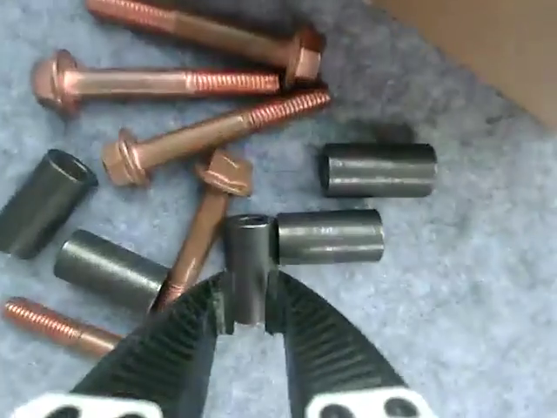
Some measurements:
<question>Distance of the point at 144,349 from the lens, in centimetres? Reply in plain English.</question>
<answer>The camera sees the point at 144,349 at a depth of 9.0 centimetres.</answer>
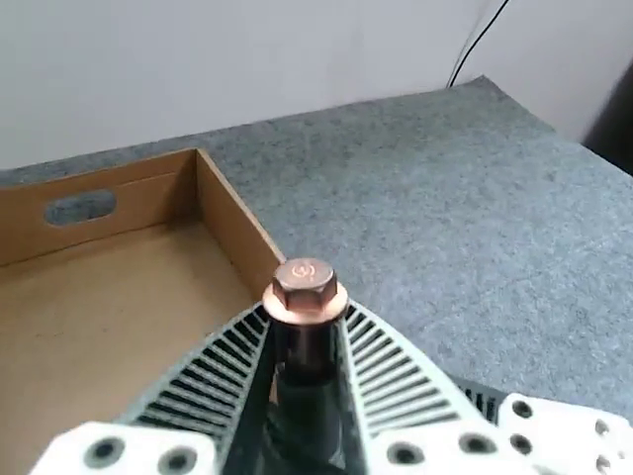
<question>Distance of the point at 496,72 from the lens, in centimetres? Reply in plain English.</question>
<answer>The camera sees the point at 496,72 at a depth of 72.7 centimetres.</answer>
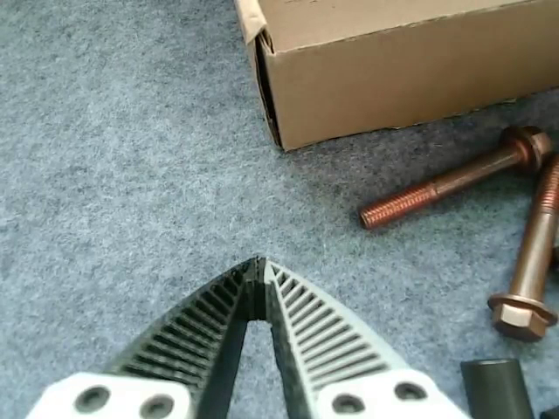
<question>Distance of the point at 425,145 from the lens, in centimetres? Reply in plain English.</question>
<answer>The camera sees the point at 425,145 at a depth of 16.7 centimetres.</answer>
